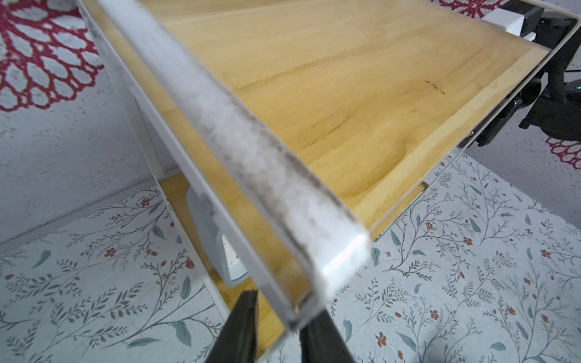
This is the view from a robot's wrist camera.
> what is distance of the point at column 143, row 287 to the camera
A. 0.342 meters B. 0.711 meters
A
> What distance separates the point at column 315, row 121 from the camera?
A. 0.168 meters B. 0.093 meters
B
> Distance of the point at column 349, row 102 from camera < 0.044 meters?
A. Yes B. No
B
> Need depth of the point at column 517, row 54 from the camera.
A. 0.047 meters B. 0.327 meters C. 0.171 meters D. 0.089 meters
C
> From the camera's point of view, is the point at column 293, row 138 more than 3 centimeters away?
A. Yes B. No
A
